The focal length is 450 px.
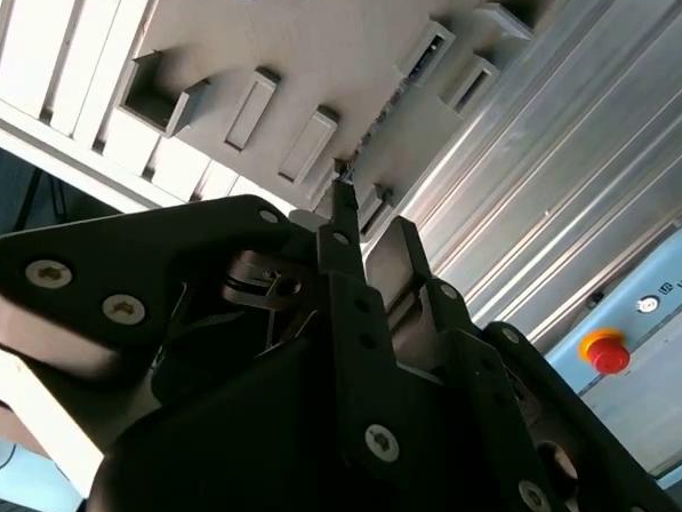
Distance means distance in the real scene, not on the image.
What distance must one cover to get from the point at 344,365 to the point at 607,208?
0.348m

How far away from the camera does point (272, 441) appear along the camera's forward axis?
0.067 metres

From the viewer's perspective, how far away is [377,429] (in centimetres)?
7.1

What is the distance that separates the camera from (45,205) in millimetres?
1164

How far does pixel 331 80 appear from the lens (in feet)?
0.984

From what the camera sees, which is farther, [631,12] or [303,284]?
[631,12]

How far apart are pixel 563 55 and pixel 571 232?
137 millimetres

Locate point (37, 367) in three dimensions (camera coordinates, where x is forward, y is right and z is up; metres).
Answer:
(0.069, -0.047, -0.017)

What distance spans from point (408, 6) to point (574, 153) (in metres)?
0.160

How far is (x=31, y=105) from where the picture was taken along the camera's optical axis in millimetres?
318

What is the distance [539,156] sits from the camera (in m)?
0.331

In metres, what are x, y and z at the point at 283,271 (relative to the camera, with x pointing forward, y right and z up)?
(0.110, -0.014, -0.004)

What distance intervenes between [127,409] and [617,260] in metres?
0.406

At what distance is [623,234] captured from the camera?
36.5 centimetres

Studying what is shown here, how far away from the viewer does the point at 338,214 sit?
0.137m

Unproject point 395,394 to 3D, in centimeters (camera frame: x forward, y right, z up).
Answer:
(7.9, 1.0, -2.4)

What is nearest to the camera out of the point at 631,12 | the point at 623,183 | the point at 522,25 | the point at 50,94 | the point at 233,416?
the point at 233,416

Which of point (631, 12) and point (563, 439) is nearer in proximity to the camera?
point (563, 439)

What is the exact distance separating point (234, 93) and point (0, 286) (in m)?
0.267

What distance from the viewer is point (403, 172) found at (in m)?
0.334

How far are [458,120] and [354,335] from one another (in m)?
0.264

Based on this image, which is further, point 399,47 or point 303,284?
point 399,47

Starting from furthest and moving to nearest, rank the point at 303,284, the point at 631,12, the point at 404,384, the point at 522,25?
1. the point at 631,12
2. the point at 522,25
3. the point at 303,284
4. the point at 404,384
